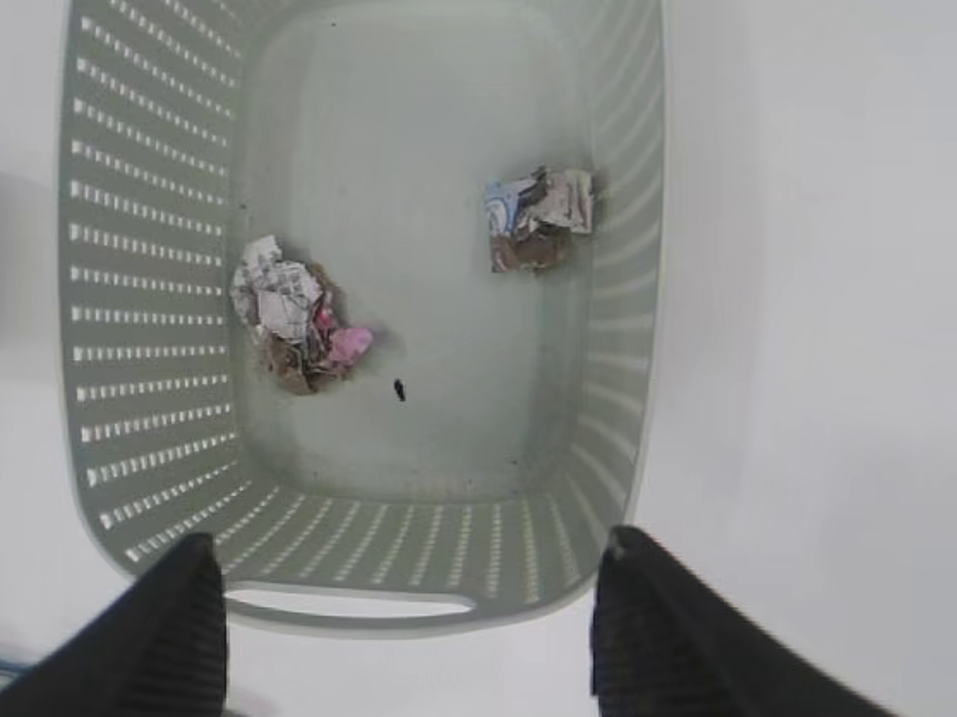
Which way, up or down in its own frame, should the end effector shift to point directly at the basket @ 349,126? up
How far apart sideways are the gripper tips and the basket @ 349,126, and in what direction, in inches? 0.6 left
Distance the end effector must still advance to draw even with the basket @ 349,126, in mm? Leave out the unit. 221
